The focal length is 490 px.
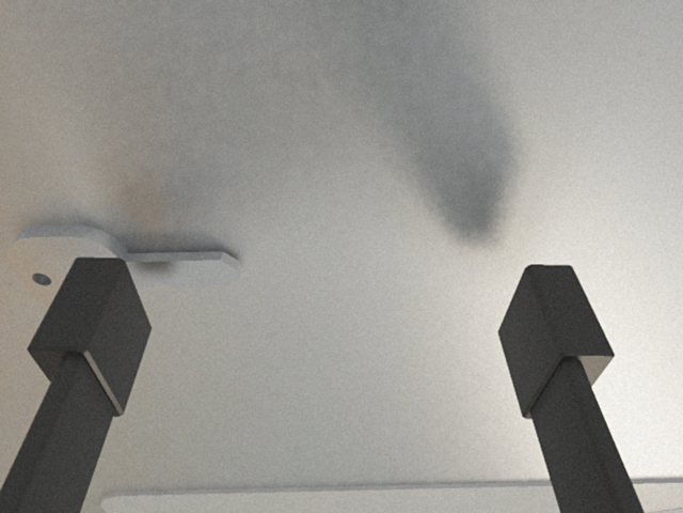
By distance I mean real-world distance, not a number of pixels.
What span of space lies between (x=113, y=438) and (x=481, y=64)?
0.162 meters

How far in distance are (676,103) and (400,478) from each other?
156 mm

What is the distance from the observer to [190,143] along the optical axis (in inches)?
3.46

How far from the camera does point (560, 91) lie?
0.081 meters

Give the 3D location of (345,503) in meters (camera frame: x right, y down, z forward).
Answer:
(0.002, 0.102, 0.200)

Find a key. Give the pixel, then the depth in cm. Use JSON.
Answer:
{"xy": [61, 244], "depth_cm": 10.0}

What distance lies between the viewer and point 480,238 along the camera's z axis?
0.103 meters

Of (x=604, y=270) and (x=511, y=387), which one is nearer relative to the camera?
(x=604, y=270)

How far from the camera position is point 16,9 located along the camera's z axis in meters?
0.072

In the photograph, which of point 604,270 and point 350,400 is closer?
point 604,270

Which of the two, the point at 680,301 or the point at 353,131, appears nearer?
the point at 353,131

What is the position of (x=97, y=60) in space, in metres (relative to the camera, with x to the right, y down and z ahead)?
(-0.039, -0.031, 0.078)

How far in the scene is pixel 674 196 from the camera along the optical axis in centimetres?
9.5

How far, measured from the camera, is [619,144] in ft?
0.286

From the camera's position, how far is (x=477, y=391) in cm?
14.4

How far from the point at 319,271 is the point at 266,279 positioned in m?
0.013

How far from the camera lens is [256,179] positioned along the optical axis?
3.66 inches

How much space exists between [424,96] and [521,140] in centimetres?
2.0
